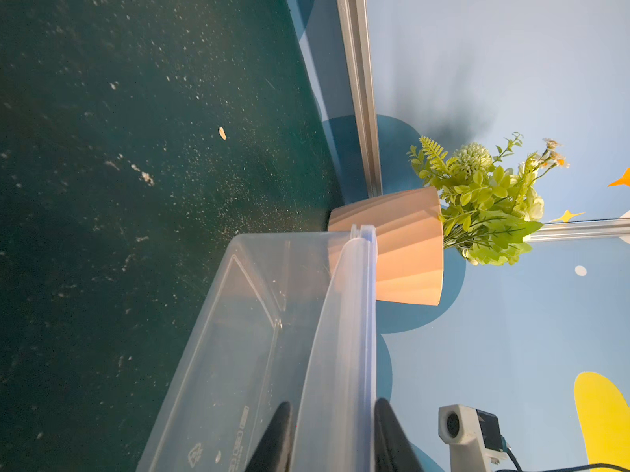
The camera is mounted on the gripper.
The estimated depth of the point at column 133, row 178 from the camera is 12 centimetres.
The estimated depth of the point at column 174, row 67 from the camera is 15 centimetres.
The estimated depth of the point at column 370, row 106 from the camera is 39 centimetres.
The estimated depth of the point at column 490, row 294 from the camera is 65 centimetres.
The estimated depth of the point at column 521, row 65 from the camera is 38 centimetres.
The estimated depth of the point at column 53, row 184 from the camera is 10 centimetres.
The point at column 609, row 139 appears at a camera distance of 46 centimetres.
In the real scene, the point at column 521, row 65 and the point at column 609, row 139 are separated by 26 centimetres, point to point.
